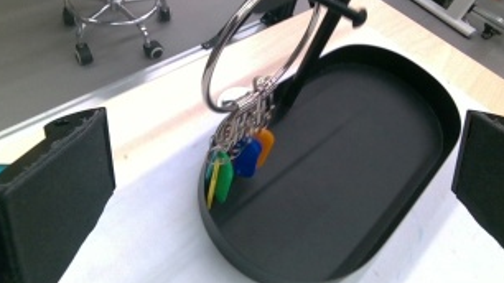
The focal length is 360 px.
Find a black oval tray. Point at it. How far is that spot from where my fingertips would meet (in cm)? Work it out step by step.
Where the fingertips would meet: pixel (277, 127), depth ≈ 11.4 cm
Black oval tray: pixel (307, 219), depth ≈ 28.6 cm
Ahead = object depth - fingertip depth = 28.6 - 11.4 = 17.2 cm
Right of the fingertips ≈ 3.8 cm
Down from the fingertips ≈ 8.6 cm
Straight-line distance = √(ahead² + right² + down²) = √(17.2² + 3.8² + 8.6²) = 19.6 cm
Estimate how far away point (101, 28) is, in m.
1.31
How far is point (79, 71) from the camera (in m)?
1.16
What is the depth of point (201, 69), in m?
0.40
